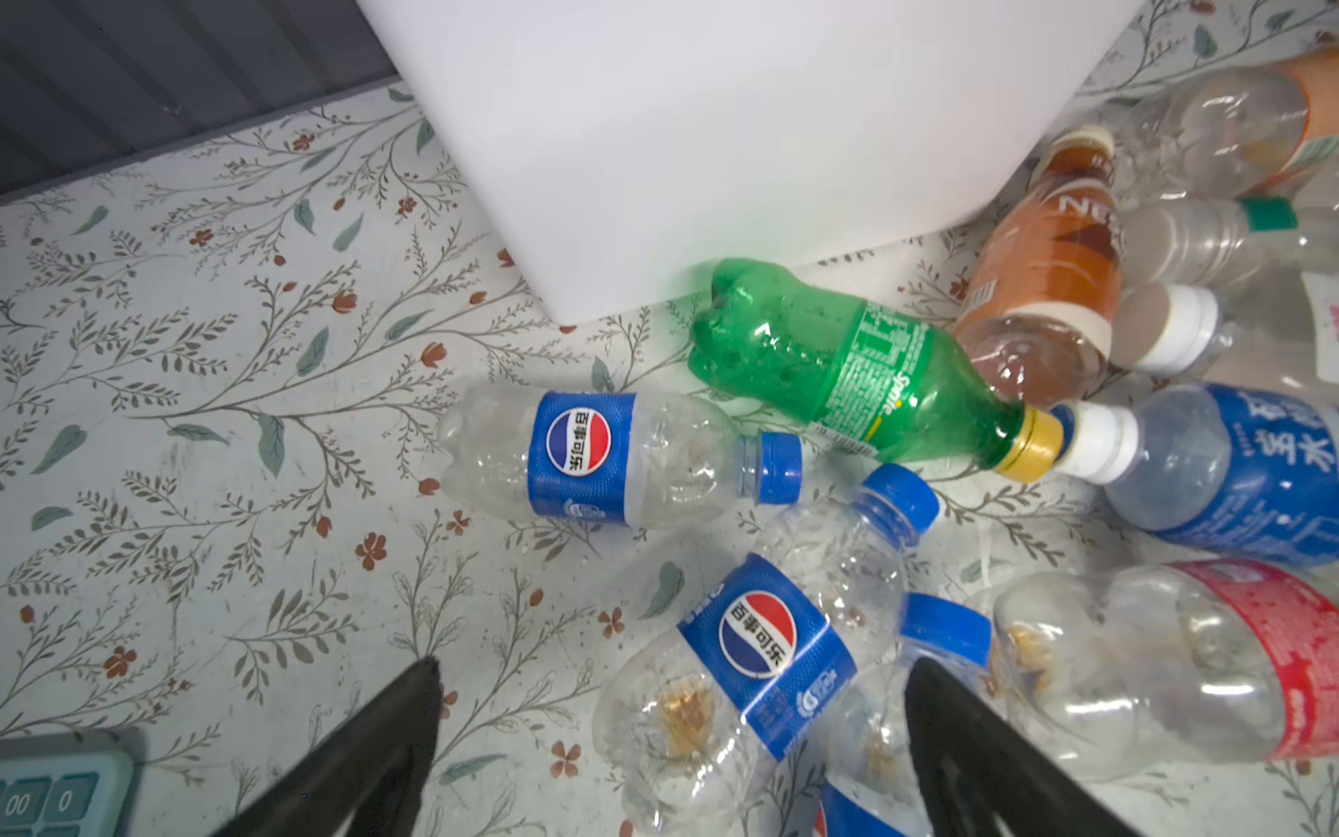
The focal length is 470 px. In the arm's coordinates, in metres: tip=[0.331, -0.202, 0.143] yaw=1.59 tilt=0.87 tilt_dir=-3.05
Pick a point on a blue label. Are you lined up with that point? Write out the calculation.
Blue label: at (764, 640)
Going straight down, the gripper lands at: (683, 665)
Gap right in the image ≈ 0.028 m
Gap up in the image ≈ 0.007 m
Image right, in the arm's axes = (cos(yaw), sin(yaw)) = (cos(1.59), sin(1.59)) = (-0.019, 1.000)
Image up, in the arm's axes = (-sin(yaw), cos(yaw)) = (-1.000, -0.019)
Move = gap right × image right + gap up × image up = 0.028 × (-0.019, 1.000) + 0.007 × (-1.000, -0.019) = (-0.008, 0.028) m
New position = tip + move = (0.331, -0.202) + (-0.008, 0.028) = (0.323, -0.174) m
Length of the move = √((-0.008)² + 0.028²) = 0.029 m
Lined up (within 0.02 m)? 0.029 ≥ 0.02, so no
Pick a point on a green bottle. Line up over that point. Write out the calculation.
Green bottle: at (858, 370)
Going straight down, the gripper lands at: (683, 665)
Gap right in the image ≈ 0.074 m
Gap up in the image ≈ 0.101 m
Image right, in the arm's axes = (cos(yaw), sin(yaw)) = (cos(1.59), sin(1.59)) = (-0.019, 1.000)
Image up, in the arm's axes = (-sin(yaw), cos(yaw)) = (-1.000, -0.019)
Move = gap right × image right + gap up × image up = 0.074 × (-0.019, 1.000) + 0.101 × (-1.000, -0.019) = (-0.102, 0.072) m
New position = tip + move = (0.331, -0.202) + (-0.102, 0.072) = (0.229, -0.130) m
Length of the move = √((-0.102)² + 0.072²) = 0.125 m
Already lined up (within 0.02 m)? 0.125 ≥ 0.02, so no
